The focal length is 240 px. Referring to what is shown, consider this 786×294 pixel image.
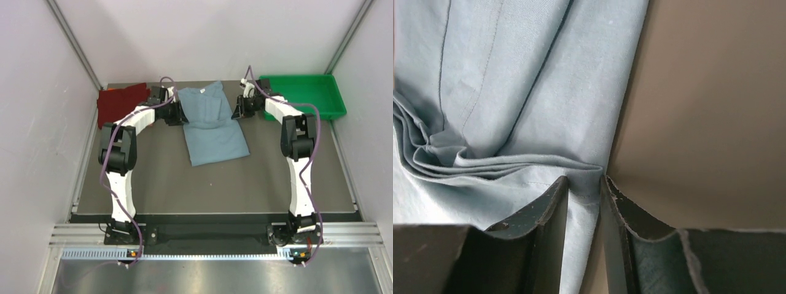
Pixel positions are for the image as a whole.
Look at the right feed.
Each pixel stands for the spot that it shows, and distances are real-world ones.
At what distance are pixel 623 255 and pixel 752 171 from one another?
85 mm

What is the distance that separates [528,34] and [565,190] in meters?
0.098

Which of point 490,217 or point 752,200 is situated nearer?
point 752,200

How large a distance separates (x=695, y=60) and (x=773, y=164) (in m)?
0.060

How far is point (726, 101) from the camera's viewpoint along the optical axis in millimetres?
112

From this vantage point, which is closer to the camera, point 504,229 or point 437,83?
point 504,229

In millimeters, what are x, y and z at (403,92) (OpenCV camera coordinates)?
(-177, -54, 226)

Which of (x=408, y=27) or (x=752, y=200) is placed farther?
(x=408, y=27)

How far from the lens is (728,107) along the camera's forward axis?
4.41 inches

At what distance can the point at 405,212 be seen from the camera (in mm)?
259

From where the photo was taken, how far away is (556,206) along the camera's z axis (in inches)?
3.83

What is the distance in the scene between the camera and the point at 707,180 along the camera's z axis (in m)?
0.122

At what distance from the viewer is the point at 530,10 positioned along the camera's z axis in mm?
144

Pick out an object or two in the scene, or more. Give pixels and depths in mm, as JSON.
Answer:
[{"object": "hem", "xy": [585, 183], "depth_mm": 144}]

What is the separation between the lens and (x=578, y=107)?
5.68 inches

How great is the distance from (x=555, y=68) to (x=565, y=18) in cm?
2.9

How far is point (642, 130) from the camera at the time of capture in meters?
0.135

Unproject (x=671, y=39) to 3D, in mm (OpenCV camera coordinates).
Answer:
(41, -55, 119)
